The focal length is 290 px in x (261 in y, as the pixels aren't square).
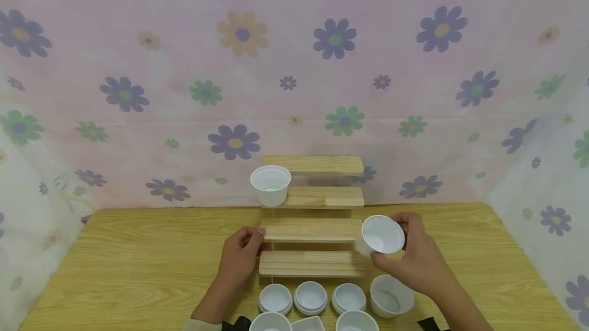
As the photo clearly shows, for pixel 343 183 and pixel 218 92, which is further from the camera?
pixel 343 183

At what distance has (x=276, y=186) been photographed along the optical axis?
1.764 feet

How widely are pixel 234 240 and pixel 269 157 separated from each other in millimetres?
191

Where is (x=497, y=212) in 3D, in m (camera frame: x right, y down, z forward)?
(0.493, 0.127, 0.704)

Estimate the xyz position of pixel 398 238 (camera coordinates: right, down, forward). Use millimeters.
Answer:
(174, 136, 485)

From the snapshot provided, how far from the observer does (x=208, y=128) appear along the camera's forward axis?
1.757 ft

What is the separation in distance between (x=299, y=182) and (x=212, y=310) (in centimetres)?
33.7

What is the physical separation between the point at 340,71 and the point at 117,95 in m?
0.37

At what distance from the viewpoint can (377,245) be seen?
1.607 ft

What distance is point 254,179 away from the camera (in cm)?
53.5

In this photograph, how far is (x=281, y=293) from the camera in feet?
1.75

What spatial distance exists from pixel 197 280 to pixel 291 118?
404 mm

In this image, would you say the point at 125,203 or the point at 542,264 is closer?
the point at 542,264

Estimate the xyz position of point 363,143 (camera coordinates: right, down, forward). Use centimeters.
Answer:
(13.7, -4.7, 58.2)

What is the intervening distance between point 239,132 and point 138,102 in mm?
176

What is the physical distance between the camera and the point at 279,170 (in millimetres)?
535

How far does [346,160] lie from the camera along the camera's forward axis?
0.59 meters

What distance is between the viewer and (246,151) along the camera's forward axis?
0.59m

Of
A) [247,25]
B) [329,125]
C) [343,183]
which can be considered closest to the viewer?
[247,25]

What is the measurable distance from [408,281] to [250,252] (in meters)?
0.26

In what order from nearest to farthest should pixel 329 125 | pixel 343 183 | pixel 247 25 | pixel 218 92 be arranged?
pixel 247 25 < pixel 218 92 < pixel 329 125 < pixel 343 183

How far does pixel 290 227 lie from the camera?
576 millimetres

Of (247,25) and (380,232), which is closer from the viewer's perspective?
(247,25)
